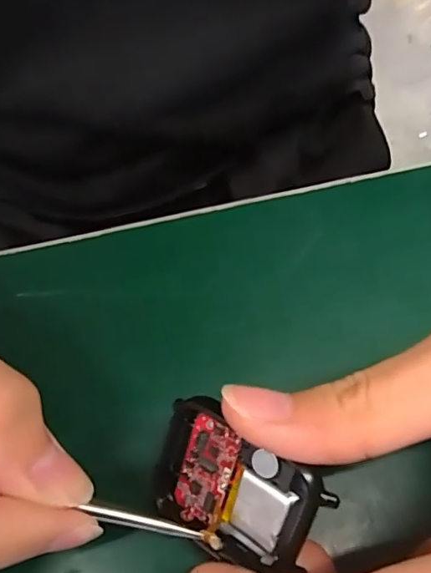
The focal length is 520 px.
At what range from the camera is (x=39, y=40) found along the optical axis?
0.31 meters

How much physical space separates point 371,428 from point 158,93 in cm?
26.9

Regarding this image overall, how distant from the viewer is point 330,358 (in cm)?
16.0

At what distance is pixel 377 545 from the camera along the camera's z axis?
13.8cm

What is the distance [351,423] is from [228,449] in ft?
0.11

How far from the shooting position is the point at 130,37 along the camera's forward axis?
307mm

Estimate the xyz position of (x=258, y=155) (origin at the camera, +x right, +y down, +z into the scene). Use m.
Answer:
(0.030, -0.085, 0.366)

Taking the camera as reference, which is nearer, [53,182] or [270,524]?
[270,524]

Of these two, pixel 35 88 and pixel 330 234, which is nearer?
pixel 330 234

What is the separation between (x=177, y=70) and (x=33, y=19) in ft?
0.26

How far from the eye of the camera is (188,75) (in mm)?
320

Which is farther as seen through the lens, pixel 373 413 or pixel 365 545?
pixel 365 545

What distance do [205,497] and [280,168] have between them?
0.28 meters

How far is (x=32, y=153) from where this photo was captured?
0.37 metres

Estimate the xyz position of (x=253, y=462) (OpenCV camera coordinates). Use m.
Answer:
(0.009, 0.042, 0.118)

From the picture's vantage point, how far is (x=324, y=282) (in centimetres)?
17.3

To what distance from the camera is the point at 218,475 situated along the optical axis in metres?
0.13

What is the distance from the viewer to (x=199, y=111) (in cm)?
33.8

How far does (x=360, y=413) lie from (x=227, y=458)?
37mm

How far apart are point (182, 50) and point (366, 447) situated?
0.869ft

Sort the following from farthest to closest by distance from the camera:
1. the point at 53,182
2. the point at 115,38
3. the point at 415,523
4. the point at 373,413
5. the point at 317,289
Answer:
the point at 53,182
the point at 115,38
the point at 317,289
the point at 415,523
the point at 373,413

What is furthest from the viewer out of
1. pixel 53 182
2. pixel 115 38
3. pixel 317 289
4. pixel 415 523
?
pixel 53 182

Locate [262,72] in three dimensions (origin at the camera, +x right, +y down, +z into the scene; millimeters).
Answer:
(28, -122, 324)
